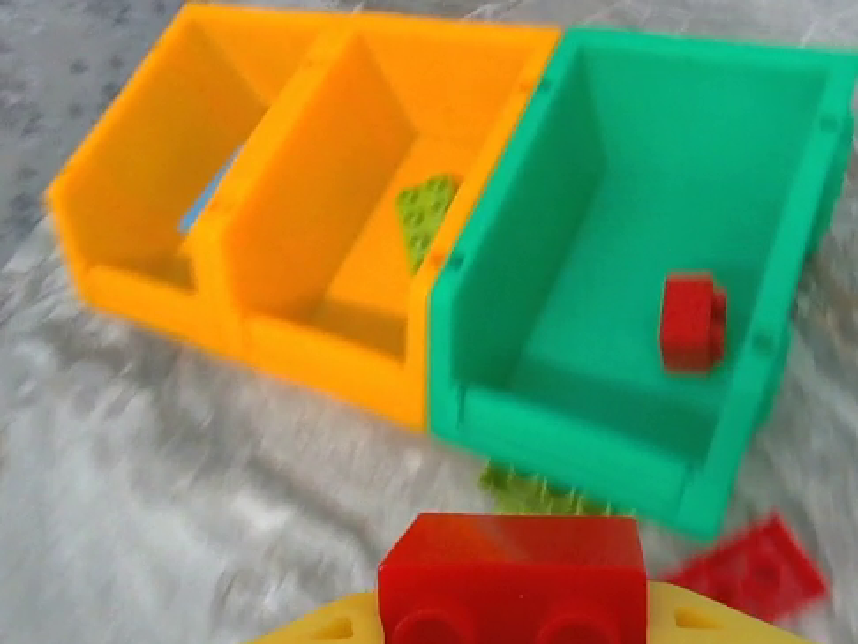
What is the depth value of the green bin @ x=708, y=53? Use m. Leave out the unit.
0.269
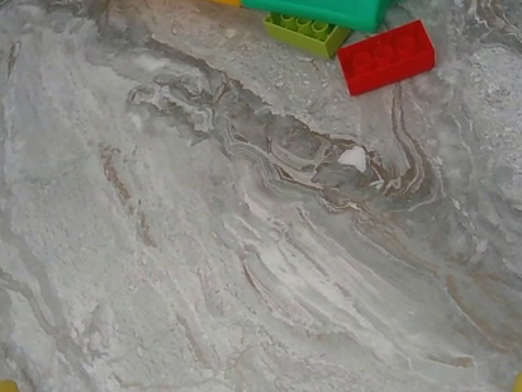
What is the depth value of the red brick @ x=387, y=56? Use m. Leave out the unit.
0.359
